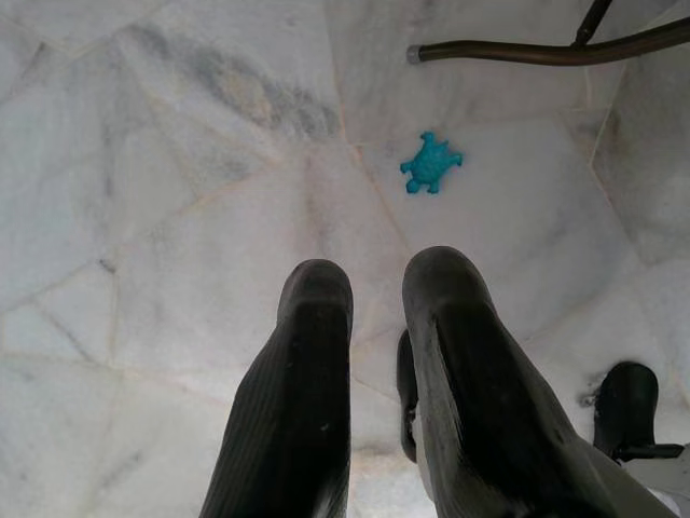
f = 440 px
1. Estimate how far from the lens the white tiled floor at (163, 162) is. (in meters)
0.708 meters.
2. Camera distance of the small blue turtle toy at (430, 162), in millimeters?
658 millimeters, roughly.
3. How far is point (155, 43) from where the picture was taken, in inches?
Approximately 28.4 inches.
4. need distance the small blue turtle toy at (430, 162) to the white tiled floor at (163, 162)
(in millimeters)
Close to 425 millimeters.
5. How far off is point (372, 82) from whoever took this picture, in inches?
Its depth is about 26.6 inches.
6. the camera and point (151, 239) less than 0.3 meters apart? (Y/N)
N
